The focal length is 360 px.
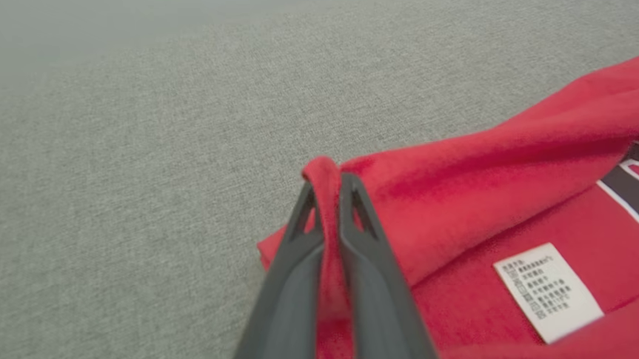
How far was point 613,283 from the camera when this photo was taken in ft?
0.411

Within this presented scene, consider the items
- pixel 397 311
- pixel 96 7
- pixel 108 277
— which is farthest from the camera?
pixel 96 7

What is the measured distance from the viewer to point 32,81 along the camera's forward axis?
270 millimetres

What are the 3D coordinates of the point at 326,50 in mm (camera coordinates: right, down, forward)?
(5, -87, 242)

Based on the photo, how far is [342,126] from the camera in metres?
0.189

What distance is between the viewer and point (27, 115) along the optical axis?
232 mm

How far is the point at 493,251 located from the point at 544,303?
0.024 meters

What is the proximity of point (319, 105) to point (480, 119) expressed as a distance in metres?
0.087

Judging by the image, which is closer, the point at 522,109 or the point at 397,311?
the point at 397,311

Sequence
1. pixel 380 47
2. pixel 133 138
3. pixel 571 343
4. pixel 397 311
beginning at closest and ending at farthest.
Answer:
pixel 397 311 → pixel 571 343 → pixel 133 138 → pixel 380 47

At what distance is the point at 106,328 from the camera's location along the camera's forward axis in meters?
0.136

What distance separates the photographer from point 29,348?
0.441 feet

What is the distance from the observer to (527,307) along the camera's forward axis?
4.85 inches

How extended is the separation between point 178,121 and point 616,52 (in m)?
0.274

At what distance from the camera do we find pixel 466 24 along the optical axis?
0.251 metres

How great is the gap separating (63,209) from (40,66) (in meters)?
0.182

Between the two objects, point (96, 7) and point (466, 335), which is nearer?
point (466, 335)

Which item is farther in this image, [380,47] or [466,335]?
[380,47]

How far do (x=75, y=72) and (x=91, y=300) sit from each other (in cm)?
19.8

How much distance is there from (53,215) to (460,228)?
179mm

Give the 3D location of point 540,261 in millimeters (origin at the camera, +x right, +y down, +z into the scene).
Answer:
(84, 32, 133)

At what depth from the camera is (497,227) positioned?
5.39 inches

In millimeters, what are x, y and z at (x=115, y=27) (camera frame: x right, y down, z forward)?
(-301, -224, 536)
